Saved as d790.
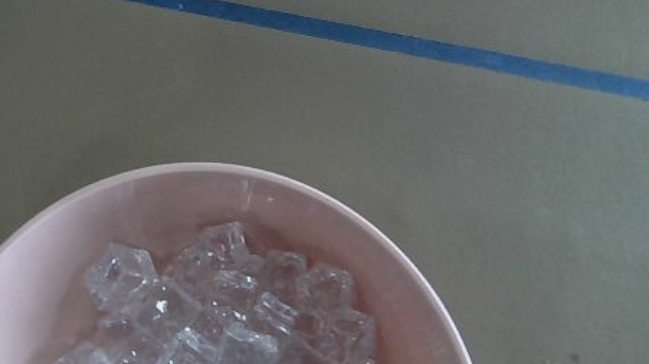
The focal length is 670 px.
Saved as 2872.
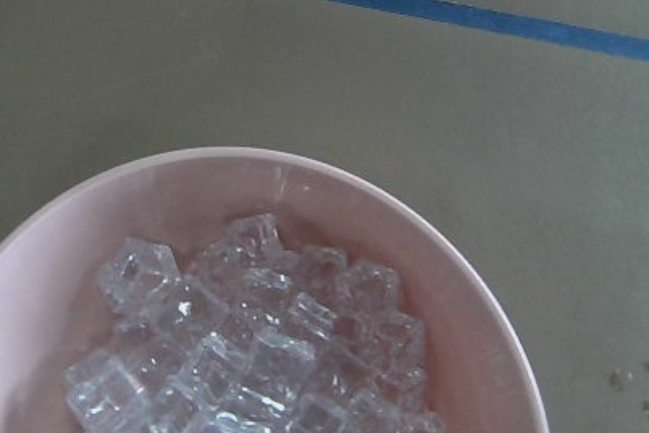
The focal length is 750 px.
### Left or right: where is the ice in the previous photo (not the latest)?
Left

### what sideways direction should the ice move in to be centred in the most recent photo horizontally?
Right

